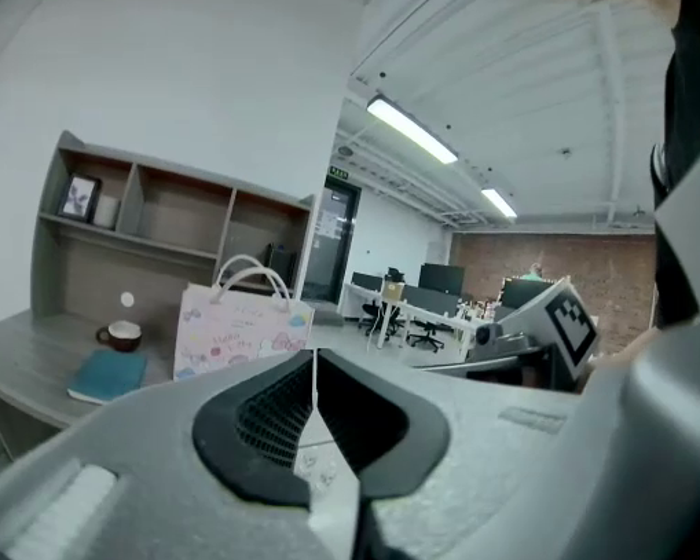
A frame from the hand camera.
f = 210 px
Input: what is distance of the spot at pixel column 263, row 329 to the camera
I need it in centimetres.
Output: 52.1
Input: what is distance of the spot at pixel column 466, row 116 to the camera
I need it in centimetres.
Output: 170.5
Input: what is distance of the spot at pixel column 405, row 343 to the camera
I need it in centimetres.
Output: 351.6
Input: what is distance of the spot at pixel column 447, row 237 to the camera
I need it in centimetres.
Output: 528.0
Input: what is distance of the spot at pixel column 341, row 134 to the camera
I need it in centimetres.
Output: 222.0
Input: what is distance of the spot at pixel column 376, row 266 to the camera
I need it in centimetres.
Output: 420.5
